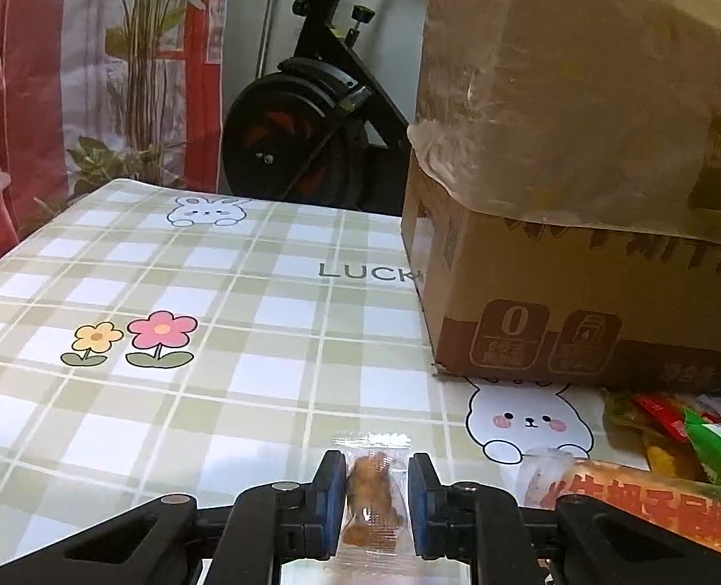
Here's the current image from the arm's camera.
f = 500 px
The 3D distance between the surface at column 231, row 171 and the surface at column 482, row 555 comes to 59 inches.
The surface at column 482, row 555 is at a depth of 3 inches.
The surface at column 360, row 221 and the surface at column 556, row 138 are 10 inches apart.
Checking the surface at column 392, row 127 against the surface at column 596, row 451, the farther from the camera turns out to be the surface at column 392, row 127.
